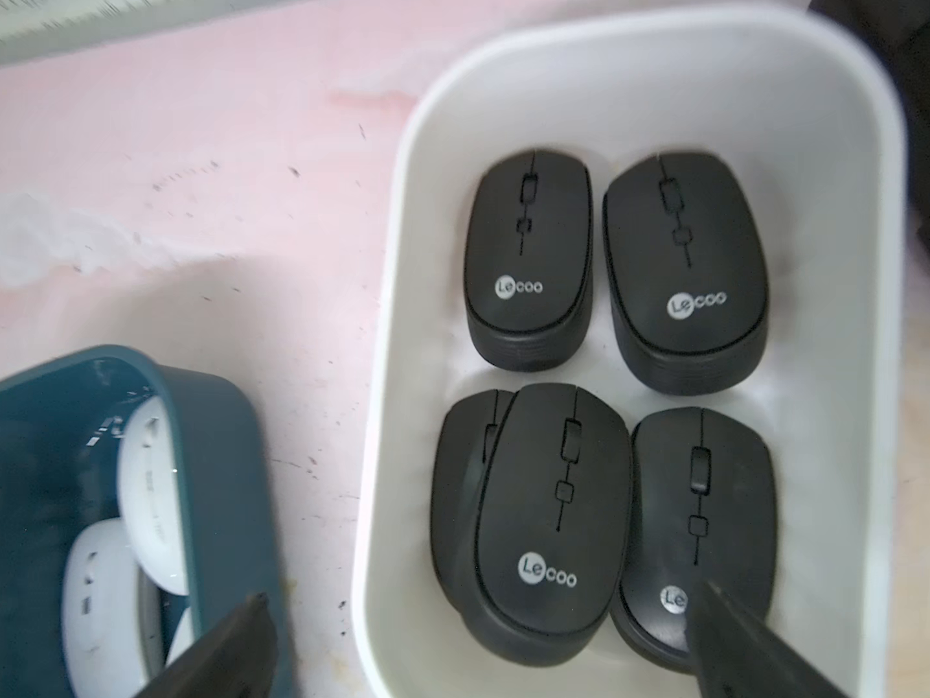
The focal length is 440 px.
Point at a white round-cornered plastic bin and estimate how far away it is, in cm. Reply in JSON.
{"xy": [753, 84], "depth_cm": 15.6}
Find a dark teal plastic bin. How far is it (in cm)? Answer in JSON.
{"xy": [32, 478], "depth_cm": 25.8}
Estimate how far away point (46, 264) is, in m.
0.318
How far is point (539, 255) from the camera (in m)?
0.187
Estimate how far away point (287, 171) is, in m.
0.266
